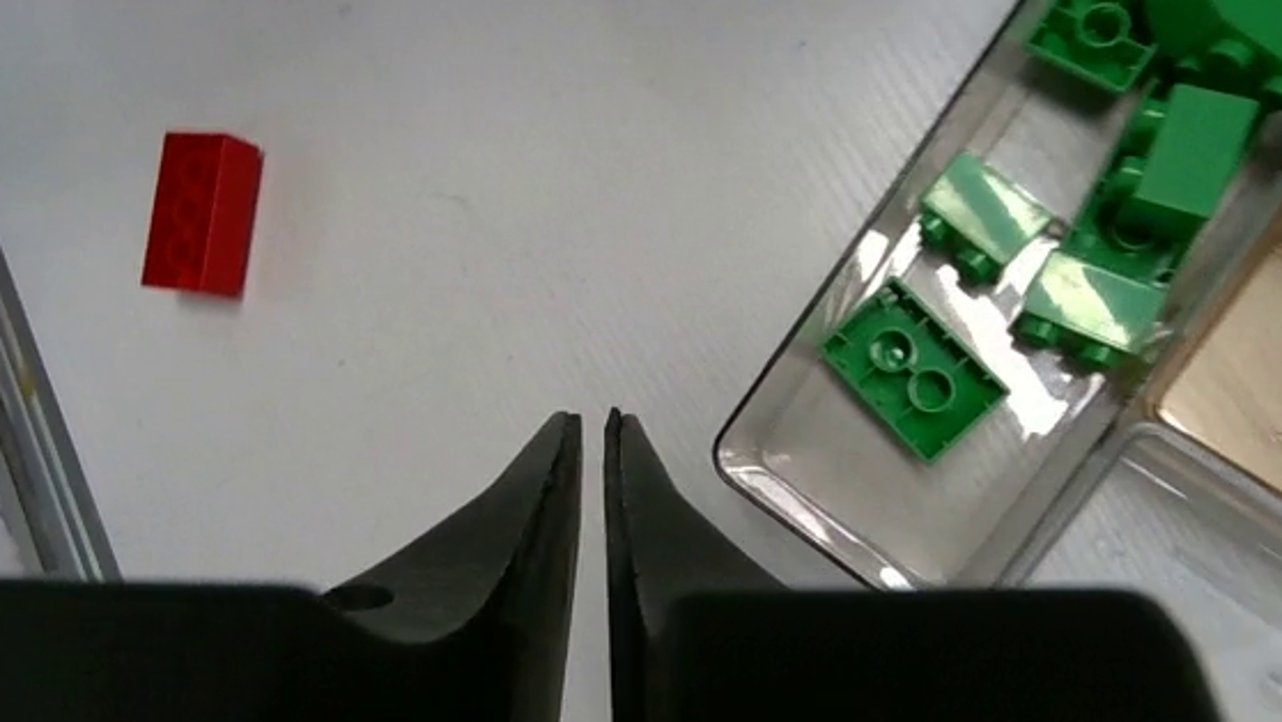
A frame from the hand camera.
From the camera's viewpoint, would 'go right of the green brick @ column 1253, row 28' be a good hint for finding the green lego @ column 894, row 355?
no
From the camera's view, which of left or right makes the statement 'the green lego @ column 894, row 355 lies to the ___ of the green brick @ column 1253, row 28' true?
left
